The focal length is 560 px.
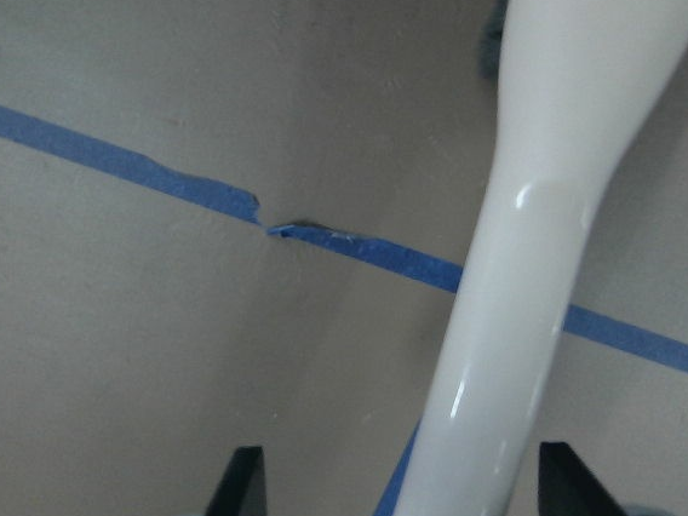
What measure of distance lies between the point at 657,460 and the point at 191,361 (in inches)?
6.97

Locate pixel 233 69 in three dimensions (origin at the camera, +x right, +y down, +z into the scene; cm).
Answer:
(-3.3, -5.6, 16.8)

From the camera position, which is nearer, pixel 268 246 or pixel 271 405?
pixel 268 246

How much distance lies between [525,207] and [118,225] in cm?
13.4

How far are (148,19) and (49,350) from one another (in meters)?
0.126

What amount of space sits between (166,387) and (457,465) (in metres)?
0.128

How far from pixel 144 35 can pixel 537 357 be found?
0.141m

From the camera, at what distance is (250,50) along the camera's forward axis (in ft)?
0.544

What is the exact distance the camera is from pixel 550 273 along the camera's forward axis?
0.395ft

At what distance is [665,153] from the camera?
16.5 cm

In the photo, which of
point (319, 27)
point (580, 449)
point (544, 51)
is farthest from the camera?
point (580, 449)

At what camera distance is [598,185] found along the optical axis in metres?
0.118

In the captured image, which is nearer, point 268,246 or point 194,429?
point 268,246

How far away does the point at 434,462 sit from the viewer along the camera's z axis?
0.419ft

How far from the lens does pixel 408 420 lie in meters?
0.209

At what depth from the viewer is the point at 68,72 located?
173 mm

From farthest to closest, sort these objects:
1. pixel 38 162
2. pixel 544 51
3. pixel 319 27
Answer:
pixel 38 162
pixel 319 27
pixel 544 51

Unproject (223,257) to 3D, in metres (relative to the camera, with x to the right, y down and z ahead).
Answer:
(-0.041, 0.000, 0.191)

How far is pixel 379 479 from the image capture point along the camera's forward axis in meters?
0.221

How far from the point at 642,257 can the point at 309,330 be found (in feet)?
0.369

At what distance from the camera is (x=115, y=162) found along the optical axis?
182 millimetres

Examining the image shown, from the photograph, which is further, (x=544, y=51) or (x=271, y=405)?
(x=271, y=405)

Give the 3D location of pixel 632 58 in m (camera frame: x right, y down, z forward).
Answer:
(0.057, -0.039, 0.109)
